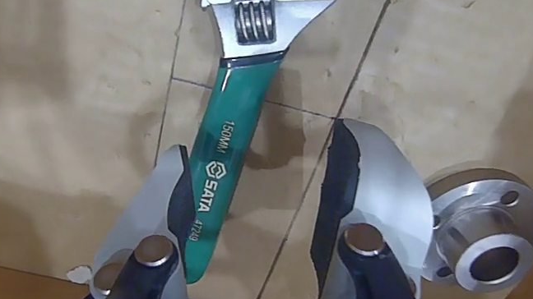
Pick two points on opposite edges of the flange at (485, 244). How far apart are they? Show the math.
Physical span: about 4.7 cm
Edge pixels: (484, 292), (487, 169)
Span in pixels = sqrt((487 - 484)^2 + (292 - 169)^2) = 123 px
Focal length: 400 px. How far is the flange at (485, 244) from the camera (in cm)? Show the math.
Distance = focal length * physical span / span in pixels = 400 * 4.7 / 123 = 15.3 cm
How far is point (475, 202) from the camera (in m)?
0.146
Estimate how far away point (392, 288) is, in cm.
7.7
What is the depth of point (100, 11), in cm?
12.0
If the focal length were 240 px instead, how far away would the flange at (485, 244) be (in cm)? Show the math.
Distance = focal length * physical span / span in pixels = 240 * 4.7 / 123 = 9.2 cm
